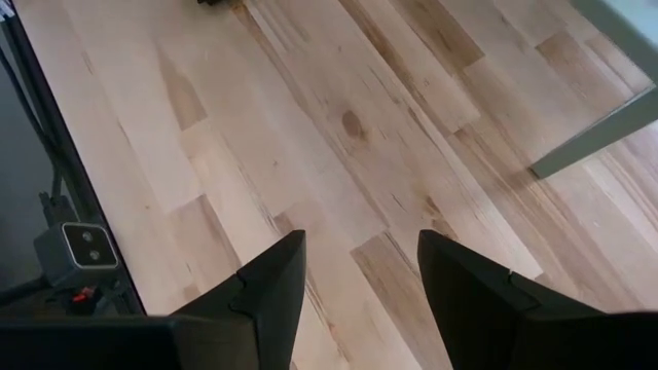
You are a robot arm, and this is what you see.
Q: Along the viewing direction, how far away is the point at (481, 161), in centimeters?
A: 30.6 cm
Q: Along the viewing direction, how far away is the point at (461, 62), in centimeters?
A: 33.2 cm
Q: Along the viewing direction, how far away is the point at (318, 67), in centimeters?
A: 34.2 cm
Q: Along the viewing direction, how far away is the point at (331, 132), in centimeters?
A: 32.4 cm
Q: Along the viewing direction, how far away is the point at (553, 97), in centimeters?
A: 31.6 cm
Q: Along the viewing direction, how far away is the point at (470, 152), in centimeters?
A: 30.9 cm
